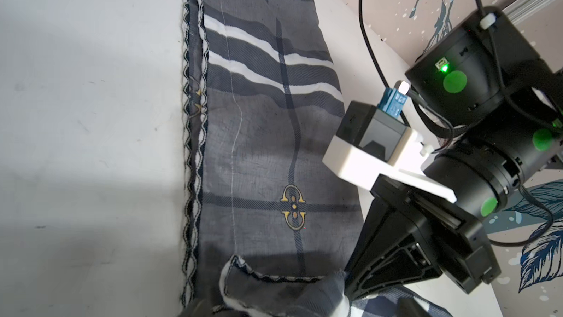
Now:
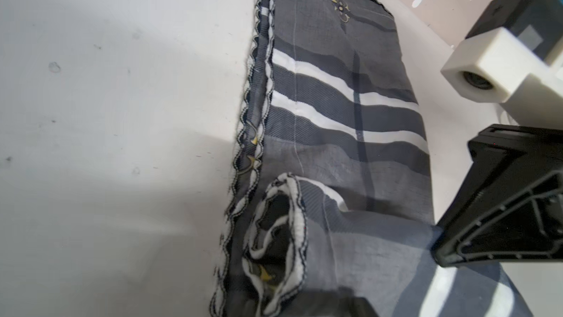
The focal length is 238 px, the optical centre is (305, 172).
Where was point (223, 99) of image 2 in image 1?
[117, 36]
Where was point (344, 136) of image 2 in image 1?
[247, 80]
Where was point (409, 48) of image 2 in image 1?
[325, 20]
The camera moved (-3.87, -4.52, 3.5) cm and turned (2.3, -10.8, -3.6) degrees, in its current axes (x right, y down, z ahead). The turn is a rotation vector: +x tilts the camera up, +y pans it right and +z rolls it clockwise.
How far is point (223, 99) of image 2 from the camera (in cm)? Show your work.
In image 1: (117, 36)
Lens distortion: small, but non-square pixels can throw off triangulation
Estimated depth ~ 16.0 cm
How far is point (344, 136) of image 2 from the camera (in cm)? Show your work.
In image 1: (247, 80)
Lens distortion: small, but non-square pixels can throw off triangulation
Estimated depth ~ 19.6 cm
